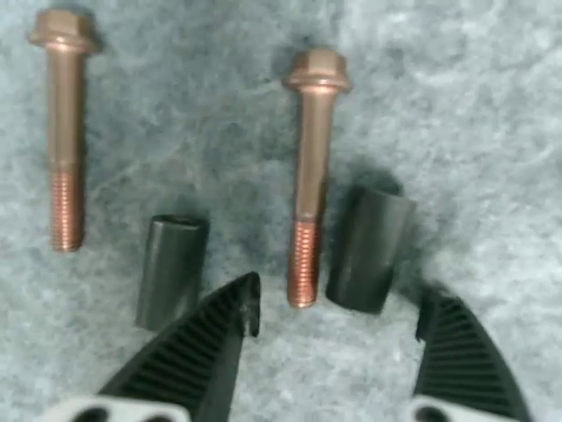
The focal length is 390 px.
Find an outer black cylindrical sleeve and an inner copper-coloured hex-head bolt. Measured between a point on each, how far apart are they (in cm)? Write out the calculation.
Outer black cylindrical sleeve: pixel (171, 272), depth ≈ 11.8 cm
Inner copper-coloured hex-head bolt: pixel (313, 167), depth ≈ 11.5 cm
Offset in the image plane ≈ 5.2 cm
Depth offset = 11.8 − 11.5 = 0.3 cm
Distance = √(offset in the image plane² + depth offset²) = √(5.2² + 0.3²) = 5.2 cm
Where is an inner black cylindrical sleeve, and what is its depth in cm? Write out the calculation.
Position in the image: (369, 250)
Edges: (350, 308), (384, 194)
Apparent span = √((384 − 350)² + (308 − 194)²) = 119 px
True span ≈ 3.4 cm
Depth = focal length × true span / apparent span = 390 × 3.4 / 119 = 11.1 cm
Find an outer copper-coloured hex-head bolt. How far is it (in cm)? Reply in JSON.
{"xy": [62, 128], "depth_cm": 12.3}
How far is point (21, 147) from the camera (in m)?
0.134
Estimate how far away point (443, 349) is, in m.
0.092
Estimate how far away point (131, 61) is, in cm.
12.6
